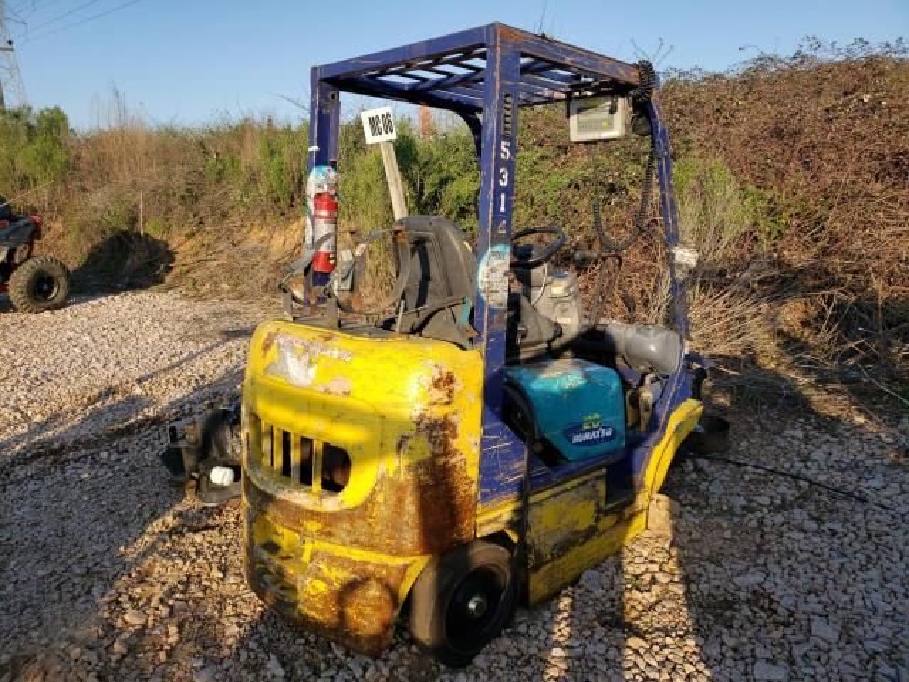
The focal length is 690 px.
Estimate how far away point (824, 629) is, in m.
2.857
